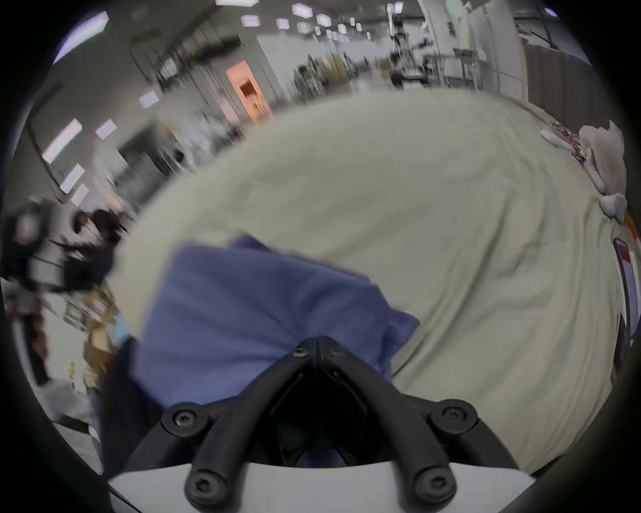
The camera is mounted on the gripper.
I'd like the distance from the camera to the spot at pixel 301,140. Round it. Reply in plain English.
The spot at pixel 301,140 lies at roughly 15 in from the camera.
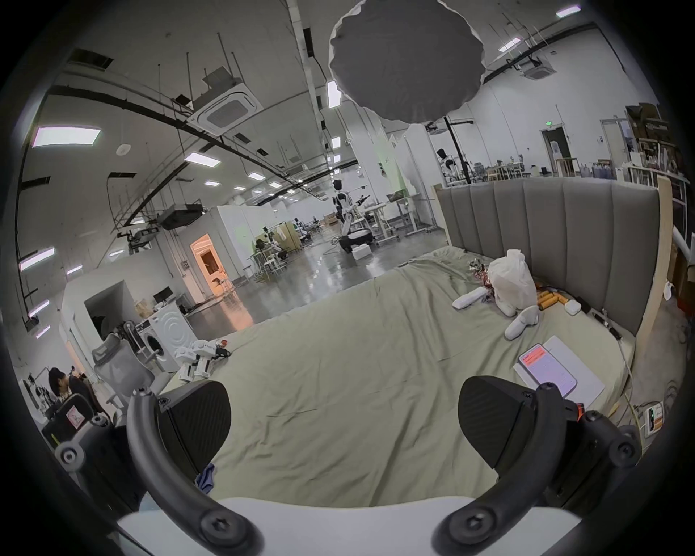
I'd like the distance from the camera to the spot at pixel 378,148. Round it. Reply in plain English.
The spot at pixel 378,148 lies at roughly 154 in from the camera.
